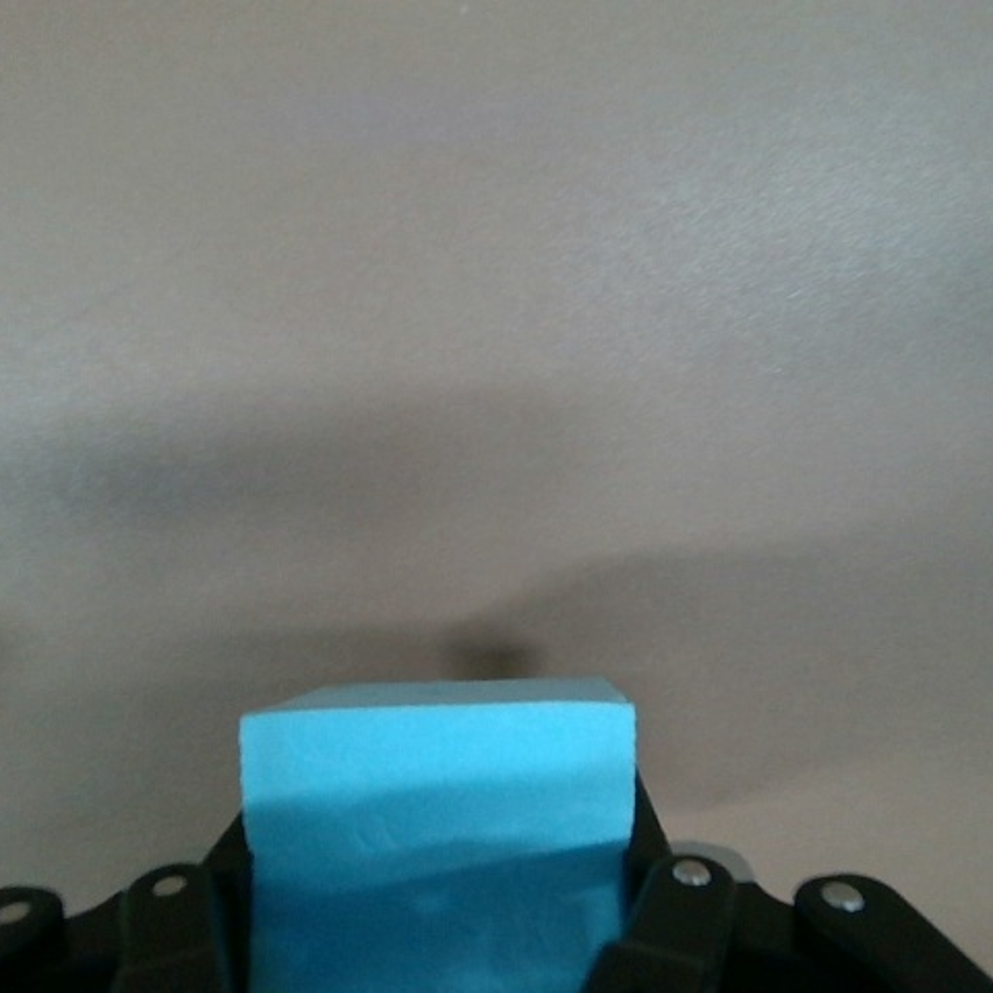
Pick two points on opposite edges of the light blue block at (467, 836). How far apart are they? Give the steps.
True span ≈ 5.8 cm
Opposite edges: (249, 836), (627, 836)
Span in pixels = 627 − 249 = 378 px
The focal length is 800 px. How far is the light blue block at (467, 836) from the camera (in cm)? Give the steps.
Depth = focal length × true span ÷ span in pixels = 800 × 5.8 ÷ 378 = 12.3 cm
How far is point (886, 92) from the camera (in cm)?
19.3
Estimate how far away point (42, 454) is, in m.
0.210
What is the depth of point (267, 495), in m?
0.211
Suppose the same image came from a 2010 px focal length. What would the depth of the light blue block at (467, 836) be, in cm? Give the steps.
Depth = focal length × true span ÷ span in pixels = 2010 × 5.8 ÷ 378 = 30.8 cm
